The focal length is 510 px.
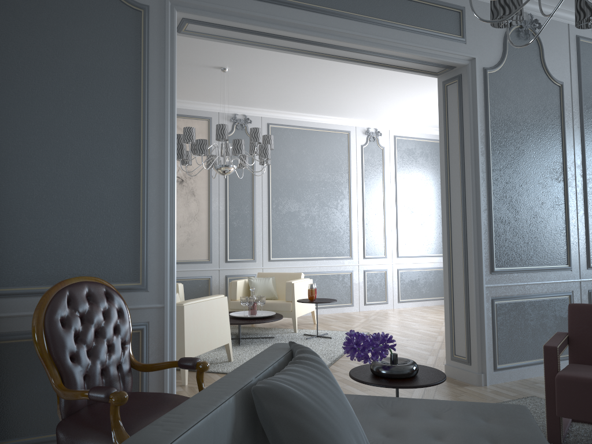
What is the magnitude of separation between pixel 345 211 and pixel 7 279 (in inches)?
212

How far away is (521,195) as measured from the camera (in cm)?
368

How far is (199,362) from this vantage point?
7.30 ft

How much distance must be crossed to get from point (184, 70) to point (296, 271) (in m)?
3.01

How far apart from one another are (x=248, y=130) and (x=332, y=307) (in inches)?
105

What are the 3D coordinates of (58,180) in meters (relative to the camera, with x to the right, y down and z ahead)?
(-1.10, -0.15, 2.39)

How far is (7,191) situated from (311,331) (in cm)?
385

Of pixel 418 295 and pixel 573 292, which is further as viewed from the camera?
pixel 418 295

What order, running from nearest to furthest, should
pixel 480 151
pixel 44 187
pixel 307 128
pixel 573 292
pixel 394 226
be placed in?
pixel 44 187, pixel 480 151, pixel 573 292, pixel 307 128, pixel 394 226

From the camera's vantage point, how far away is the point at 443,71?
3.66 metres

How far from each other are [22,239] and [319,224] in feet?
16.5

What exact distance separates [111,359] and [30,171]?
3.06 ft

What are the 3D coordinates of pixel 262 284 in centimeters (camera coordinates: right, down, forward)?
(-39, 84, 603)

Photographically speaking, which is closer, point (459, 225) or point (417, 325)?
point (459, 225)

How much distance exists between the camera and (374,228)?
294 inches

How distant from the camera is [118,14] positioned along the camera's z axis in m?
2.55

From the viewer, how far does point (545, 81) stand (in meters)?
3.86

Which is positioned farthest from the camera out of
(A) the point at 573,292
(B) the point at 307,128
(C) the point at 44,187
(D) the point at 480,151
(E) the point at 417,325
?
(B) the point at 307,128

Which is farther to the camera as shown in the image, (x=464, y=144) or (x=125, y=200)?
(x=464, y=144)

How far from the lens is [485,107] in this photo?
3.57 metres

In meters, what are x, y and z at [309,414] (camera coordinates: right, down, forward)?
(0.03, 0.41, 1.03)

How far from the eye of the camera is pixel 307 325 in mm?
6057

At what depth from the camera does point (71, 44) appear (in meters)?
2.44
